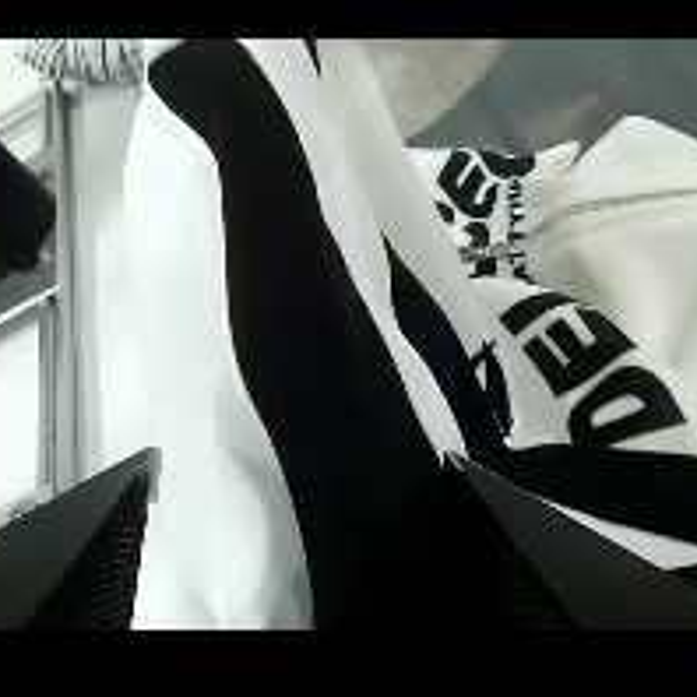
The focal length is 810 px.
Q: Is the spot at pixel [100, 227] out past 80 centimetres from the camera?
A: no
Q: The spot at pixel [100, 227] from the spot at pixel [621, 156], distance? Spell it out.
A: forty centimetres
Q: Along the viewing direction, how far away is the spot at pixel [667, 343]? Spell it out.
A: thirty centimetres
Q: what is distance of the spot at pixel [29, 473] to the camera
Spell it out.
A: forty-seven centimetres
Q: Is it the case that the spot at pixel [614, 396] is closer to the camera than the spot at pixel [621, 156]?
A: yes
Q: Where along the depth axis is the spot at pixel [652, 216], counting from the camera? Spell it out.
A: thirty-two centimetres
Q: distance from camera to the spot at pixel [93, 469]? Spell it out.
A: forty-six centimetres
